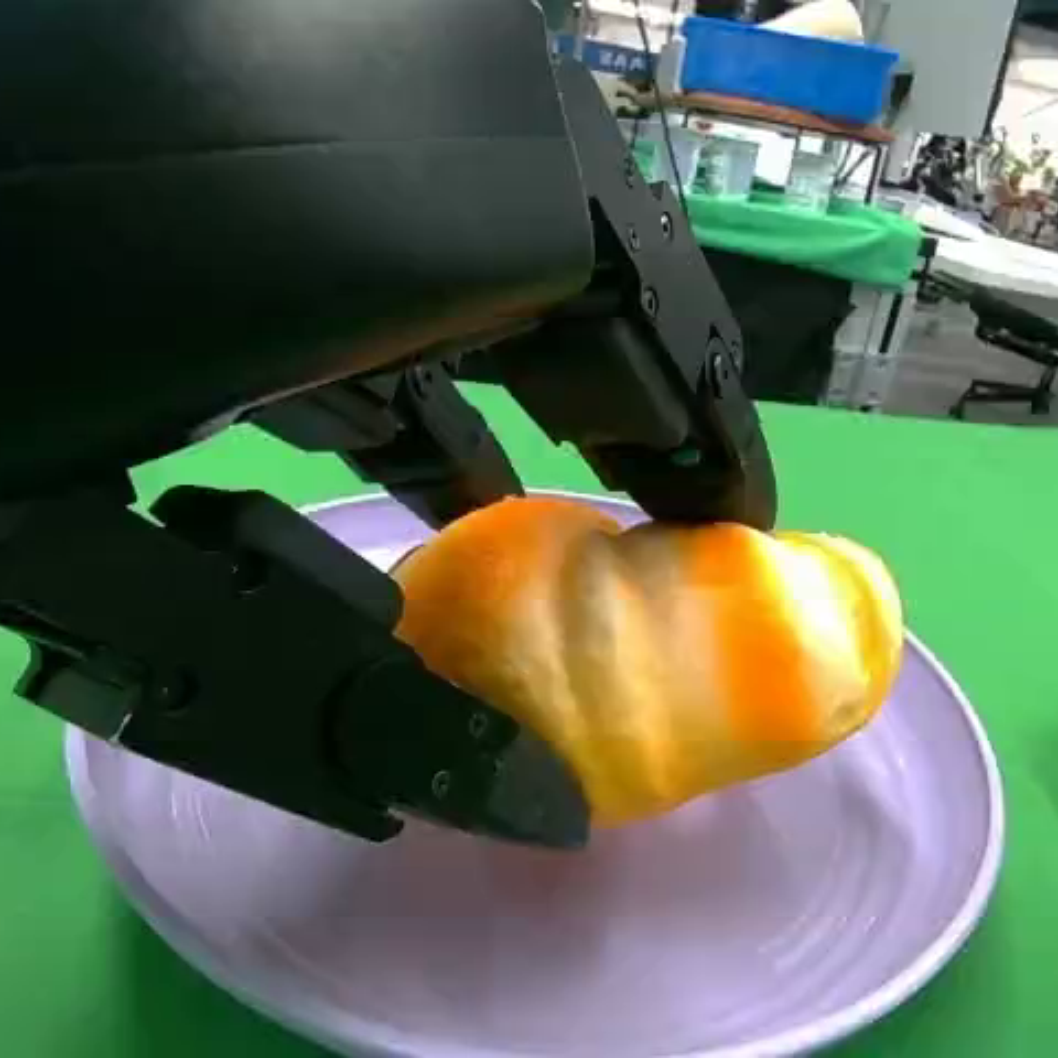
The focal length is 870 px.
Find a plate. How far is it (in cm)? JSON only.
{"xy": [763, 920], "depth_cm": 16.9}
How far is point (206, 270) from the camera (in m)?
0.059
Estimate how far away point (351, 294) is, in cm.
6.7
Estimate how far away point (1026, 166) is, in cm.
491.3
